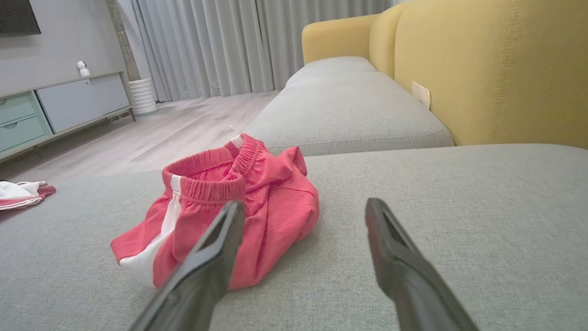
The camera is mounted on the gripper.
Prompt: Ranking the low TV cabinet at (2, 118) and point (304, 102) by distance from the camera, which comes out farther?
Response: The low TV cabinet at (2, 118).

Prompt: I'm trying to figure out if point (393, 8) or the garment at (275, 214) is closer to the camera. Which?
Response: The garment at (275, 214).

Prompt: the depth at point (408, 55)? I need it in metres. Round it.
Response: 1.28m.

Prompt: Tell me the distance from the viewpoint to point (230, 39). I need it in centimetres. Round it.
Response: 387cm.

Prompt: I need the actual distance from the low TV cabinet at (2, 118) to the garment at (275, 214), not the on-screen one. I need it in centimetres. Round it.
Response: 247cm.

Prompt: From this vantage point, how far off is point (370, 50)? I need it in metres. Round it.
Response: 2.60m.

